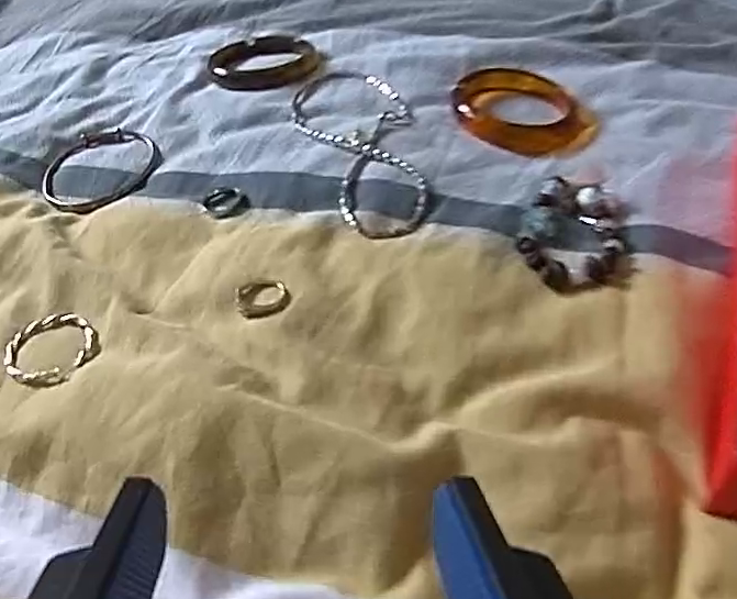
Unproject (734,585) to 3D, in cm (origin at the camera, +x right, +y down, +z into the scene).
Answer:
(12.0, 8.9, 18.0)

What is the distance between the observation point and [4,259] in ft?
0.961

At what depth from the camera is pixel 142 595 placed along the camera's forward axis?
0.312 feet

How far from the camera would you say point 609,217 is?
0.298 m

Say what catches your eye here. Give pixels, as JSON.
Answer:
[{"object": "amber bangle", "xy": [525, 110]}, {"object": "silver chain", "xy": [373, 159]}, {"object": "dark bangle", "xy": [264, 63]}, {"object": "beaded bracelet", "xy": [574, 236]}, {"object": "small gold ring", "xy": [264, 299]}, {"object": "thin metal bangle", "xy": [102, 173]}]

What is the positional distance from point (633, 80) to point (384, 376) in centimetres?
27.7

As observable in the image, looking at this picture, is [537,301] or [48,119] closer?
[537,301]

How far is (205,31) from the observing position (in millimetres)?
478

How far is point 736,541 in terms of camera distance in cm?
19.0

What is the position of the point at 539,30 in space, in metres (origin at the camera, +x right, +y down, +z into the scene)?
(0.125, -0.191, 0.446)

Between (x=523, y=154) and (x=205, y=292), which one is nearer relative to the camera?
(x=205, y=292)

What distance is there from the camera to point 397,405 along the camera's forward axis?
9.15 inches

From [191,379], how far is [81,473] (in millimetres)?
51

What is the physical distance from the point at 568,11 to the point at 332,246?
1.050 ft

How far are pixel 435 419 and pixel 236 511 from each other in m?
0.074

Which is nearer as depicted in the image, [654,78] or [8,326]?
[8,326]

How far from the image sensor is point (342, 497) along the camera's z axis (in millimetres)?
204

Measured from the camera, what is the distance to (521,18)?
1.514 feet
